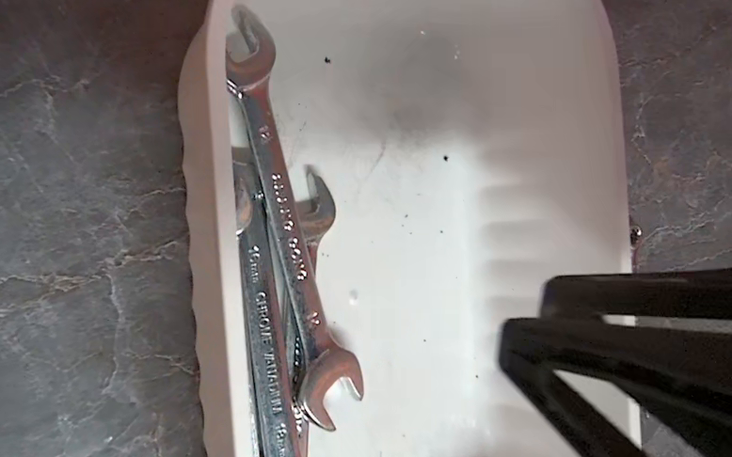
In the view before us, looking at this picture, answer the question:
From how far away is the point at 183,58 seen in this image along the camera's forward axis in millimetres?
231

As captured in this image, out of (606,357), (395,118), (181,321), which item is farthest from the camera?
(395,118)

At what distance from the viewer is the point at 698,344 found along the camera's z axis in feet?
0.483

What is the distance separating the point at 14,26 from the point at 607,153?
21.8cm

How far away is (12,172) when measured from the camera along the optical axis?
7.70 inches

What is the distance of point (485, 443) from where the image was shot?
0.305m

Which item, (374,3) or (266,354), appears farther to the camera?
(374,3)

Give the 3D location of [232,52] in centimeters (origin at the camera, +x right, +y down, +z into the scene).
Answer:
(-5.2, -6.3, 23.6)

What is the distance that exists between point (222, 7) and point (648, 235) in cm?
28.7

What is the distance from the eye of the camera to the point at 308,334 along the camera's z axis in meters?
0.248

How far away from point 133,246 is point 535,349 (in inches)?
5.36

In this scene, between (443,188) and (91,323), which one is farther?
(443,188)

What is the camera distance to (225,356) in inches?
6.85

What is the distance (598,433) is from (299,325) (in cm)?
11.4

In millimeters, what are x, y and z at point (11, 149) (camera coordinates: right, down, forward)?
(-119, -25, 196)

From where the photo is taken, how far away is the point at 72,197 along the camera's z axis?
207mm

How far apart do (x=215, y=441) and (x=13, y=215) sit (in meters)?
0.098

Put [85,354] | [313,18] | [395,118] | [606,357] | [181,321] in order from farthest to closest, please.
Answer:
[395,118] > [313,18] > [181,321] > [85,354] > [606,357]

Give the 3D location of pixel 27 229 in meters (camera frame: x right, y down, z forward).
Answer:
(-0.115, 0.000, 0.198)

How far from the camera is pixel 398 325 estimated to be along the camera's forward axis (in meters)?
0.283

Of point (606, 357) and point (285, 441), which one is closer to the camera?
point (606, 357)

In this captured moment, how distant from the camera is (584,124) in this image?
265 mm

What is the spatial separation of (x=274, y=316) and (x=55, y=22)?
12.8 centimetres
